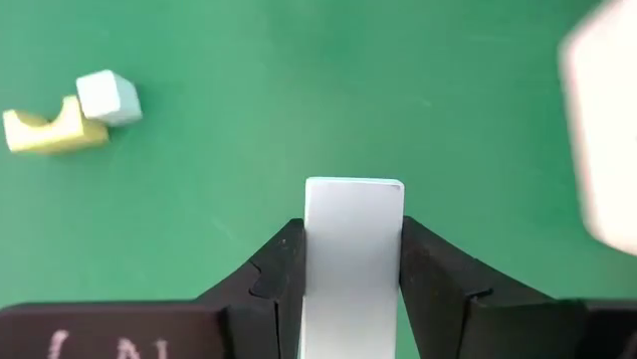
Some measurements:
Q: the depth at the spot at x=496, y=249? Tell me briefly.
A: I'd say 24.9 cm.
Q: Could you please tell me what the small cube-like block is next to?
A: A yellow block with a curved notch
Q: Estimate the distance between the camera and the pale mint bar at x=354, y=248. Tell me briefly.
A: Its depth is about 9.3 cm.
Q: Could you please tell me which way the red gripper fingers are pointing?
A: The fingers are black, not red, and they point inward
Q: How far apart, point to point, are the spot at x=586, y=292 and the pale mint bar at x=354, y=248? Tell me briefly.
A: Just about 25.4 cm.
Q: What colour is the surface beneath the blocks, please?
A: Green
